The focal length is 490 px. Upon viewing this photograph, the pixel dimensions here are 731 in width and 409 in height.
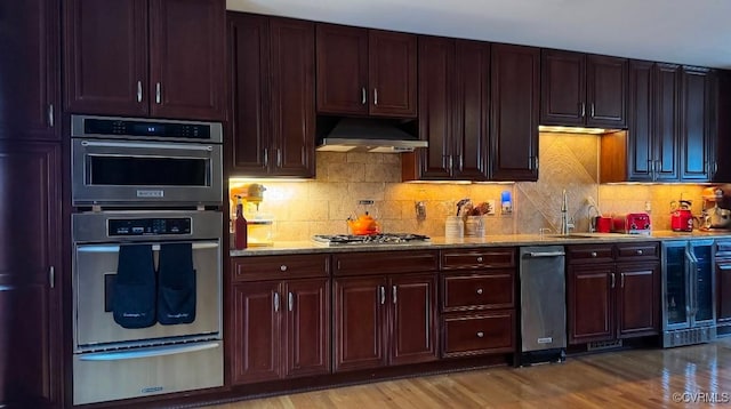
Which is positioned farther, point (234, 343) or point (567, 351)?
point (567, 351)

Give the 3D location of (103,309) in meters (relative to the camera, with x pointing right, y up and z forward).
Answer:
(-1.46, -0.58, 2.75)

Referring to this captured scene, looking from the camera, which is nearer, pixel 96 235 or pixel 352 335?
pixel 96 235

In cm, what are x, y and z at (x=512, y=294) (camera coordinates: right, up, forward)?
(110, -67, 369)

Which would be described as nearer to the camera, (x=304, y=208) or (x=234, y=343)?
(x=234, y=343)

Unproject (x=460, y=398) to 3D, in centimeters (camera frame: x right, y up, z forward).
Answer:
(60, -123, 312)

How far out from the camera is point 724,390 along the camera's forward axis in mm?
3207

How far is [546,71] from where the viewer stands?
13.4 ft

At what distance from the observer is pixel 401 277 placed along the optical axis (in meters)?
3.40

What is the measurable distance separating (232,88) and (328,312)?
157 centimetres

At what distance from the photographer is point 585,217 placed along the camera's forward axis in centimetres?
469

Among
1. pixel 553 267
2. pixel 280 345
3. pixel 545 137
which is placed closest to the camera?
pixel 280 345

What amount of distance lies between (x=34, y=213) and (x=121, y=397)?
1123mm

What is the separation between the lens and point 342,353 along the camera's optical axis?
3268 mm

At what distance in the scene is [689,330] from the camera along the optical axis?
427cm

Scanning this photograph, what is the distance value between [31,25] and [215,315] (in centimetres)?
189

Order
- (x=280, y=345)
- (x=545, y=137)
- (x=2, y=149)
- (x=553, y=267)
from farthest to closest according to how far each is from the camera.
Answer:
(x=545, y=137) > (x=553, y=267) > (x=280, y=345) > (x=2, y=149)

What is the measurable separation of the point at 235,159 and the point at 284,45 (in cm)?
86

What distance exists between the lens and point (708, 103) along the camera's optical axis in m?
4.68

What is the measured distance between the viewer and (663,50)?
415 centimetres

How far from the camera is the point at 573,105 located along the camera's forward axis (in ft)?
13.7

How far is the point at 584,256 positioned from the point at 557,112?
3.96 ft

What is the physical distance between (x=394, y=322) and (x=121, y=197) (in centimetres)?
189
